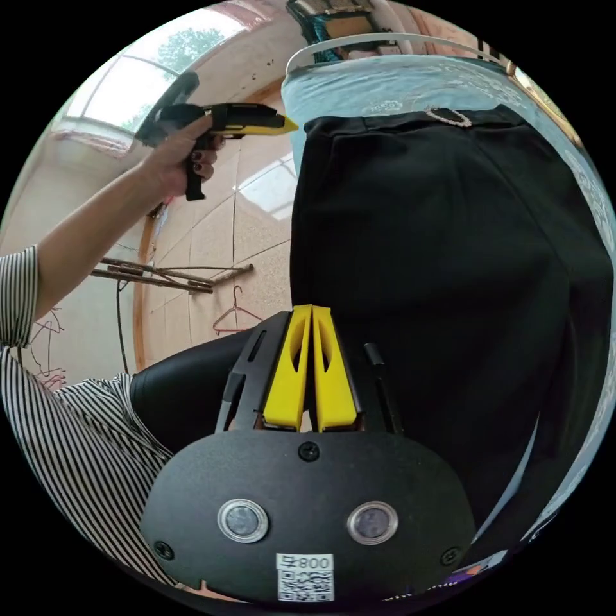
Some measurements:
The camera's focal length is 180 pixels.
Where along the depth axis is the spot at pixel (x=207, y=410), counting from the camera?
The camera is 238 mm from the spot at pixel (x=207, y=410).
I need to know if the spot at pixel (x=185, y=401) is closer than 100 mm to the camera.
No
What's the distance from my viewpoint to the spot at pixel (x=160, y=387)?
Maybe 233 mm.
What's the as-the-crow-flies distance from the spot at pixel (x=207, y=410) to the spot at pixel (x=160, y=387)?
They're about 99 mm apart.
